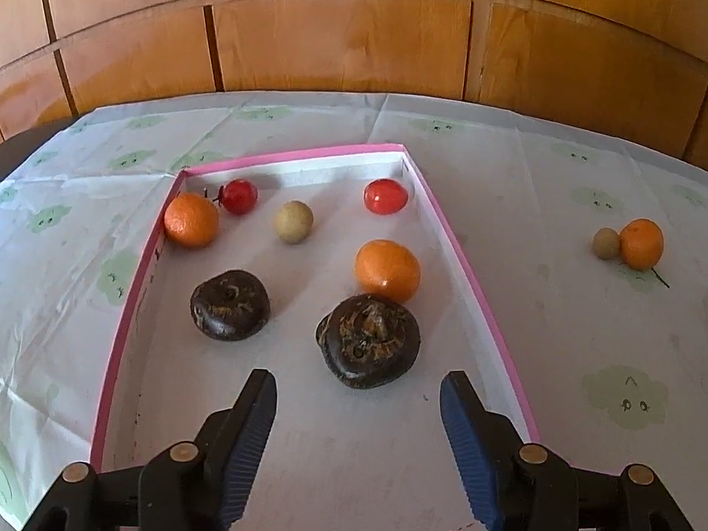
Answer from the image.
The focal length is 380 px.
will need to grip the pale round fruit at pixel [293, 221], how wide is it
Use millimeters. 26 millimeters
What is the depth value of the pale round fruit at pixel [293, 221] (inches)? 9.5 inches
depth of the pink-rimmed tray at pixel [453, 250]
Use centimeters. 21.2 centimeters
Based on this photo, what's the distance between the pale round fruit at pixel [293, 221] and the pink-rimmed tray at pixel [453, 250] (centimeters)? 10.2 centimeters
